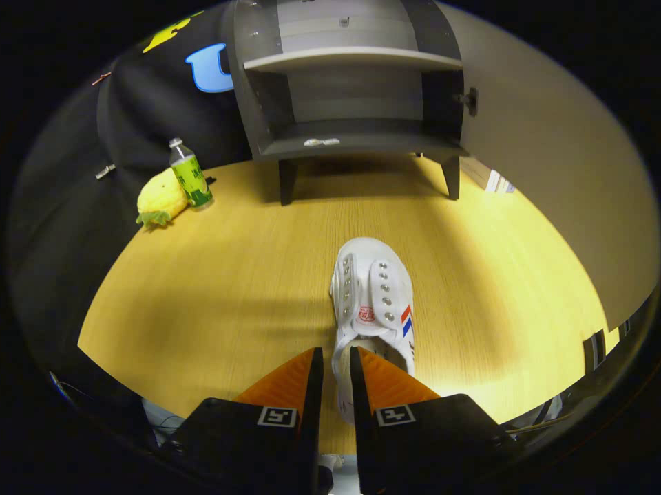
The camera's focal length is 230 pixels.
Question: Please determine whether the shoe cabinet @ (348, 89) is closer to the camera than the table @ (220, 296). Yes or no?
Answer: No.

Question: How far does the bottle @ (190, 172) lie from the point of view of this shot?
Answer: 37.4 centimeters.

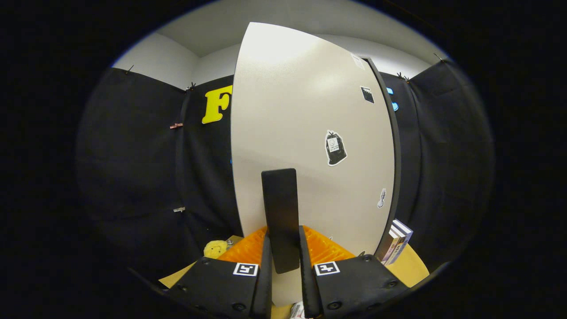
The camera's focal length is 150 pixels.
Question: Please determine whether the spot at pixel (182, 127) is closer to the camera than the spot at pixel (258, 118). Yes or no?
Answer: No.

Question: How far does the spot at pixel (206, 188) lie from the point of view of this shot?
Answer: 59.3 centimeters.

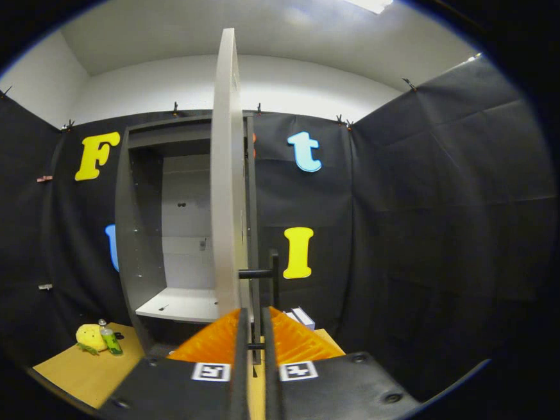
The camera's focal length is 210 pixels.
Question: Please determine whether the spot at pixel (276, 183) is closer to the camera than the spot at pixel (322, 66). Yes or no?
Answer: Yes.

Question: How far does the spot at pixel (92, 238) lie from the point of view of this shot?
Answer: 45.5 centimeters.

